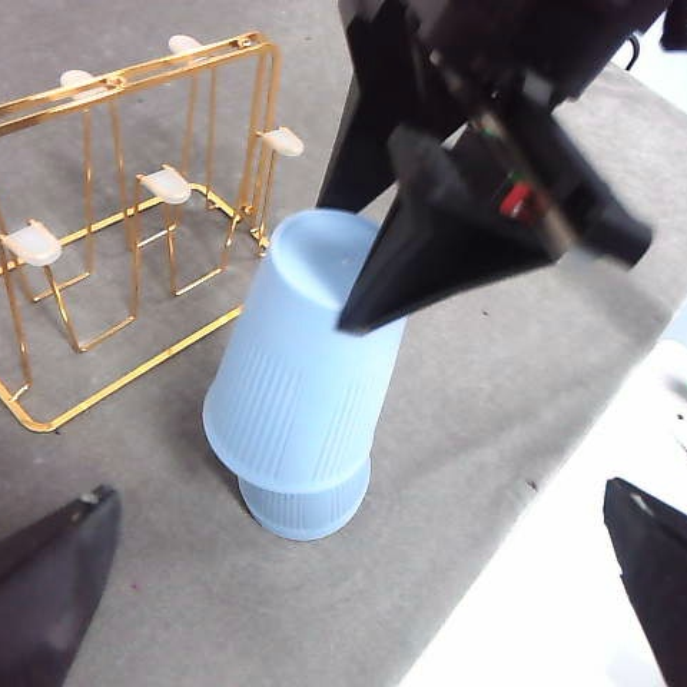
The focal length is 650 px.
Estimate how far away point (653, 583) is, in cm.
10.3
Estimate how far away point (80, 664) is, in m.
0.348
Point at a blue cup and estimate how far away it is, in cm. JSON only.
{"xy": [294, 400], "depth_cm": 28.1}
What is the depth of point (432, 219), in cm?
20.6
